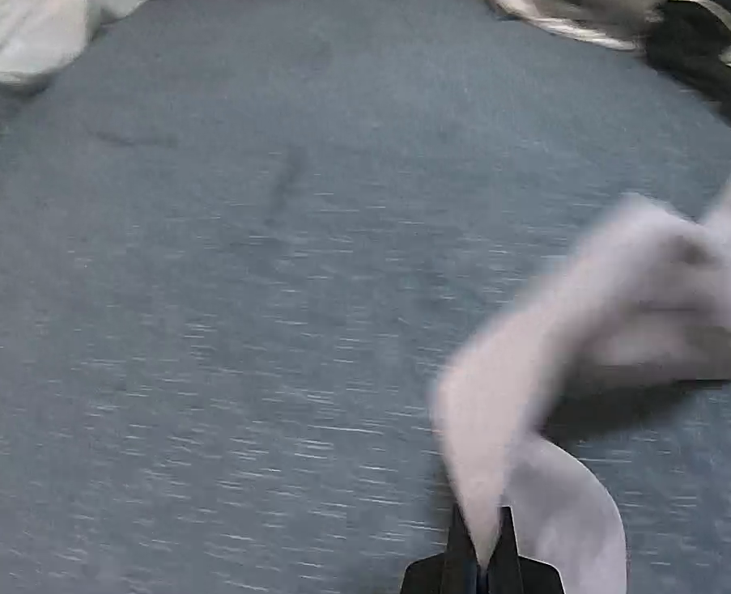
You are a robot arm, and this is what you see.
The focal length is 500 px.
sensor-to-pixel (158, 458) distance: 10 inches
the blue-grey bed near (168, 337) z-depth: 12 inches
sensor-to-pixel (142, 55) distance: 23 inches
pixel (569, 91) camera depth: 18 inches
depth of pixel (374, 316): 12 inches
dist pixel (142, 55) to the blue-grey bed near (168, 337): 20 inches
